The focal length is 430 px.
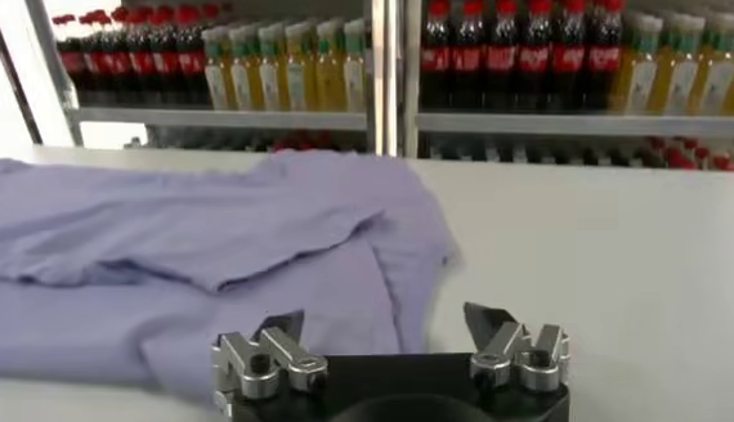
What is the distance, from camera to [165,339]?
0.243 meters

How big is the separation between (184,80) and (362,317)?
107.8 centimetres

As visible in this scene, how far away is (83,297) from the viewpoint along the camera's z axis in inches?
11.34

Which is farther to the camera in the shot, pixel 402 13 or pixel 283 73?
pixel 283 73

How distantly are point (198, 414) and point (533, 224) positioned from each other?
0.277 metres

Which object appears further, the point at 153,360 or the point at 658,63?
the point at 658,63

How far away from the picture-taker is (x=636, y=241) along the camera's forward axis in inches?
12.60

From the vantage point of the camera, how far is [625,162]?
106.3 cm

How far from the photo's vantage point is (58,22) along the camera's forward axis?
3.806ft

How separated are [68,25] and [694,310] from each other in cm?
146.4

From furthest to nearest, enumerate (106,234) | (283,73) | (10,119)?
(10,119)
(283,73)
(106,234)

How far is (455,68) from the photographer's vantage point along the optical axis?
0.967m

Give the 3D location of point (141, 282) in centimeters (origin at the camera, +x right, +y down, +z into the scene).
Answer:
(-16.0, 5.1, 30.3)

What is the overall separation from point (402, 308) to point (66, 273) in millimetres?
243

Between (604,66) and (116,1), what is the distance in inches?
60.84

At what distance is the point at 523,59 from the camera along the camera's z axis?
92.7cm

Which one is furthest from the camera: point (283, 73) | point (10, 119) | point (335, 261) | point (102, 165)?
point (10, 119)

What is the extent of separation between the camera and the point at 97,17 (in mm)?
1208

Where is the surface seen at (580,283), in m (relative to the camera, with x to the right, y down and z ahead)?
(0.140, 0.048, 0.275)

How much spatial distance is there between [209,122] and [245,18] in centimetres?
37.7

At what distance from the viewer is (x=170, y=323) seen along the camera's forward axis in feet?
0.840

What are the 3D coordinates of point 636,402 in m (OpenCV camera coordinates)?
(0.127, 0.090, 0.194)

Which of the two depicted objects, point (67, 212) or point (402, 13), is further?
point (402, 13)
